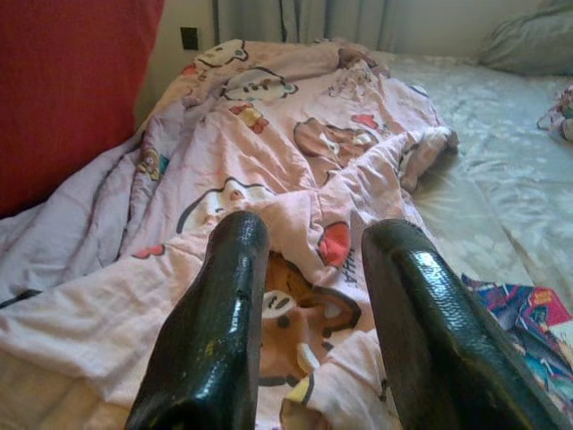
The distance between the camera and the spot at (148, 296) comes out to 15.1 in.
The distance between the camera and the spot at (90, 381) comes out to 12.1 in.
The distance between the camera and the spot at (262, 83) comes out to 38.4 in.
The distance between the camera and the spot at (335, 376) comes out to 11.3 in.
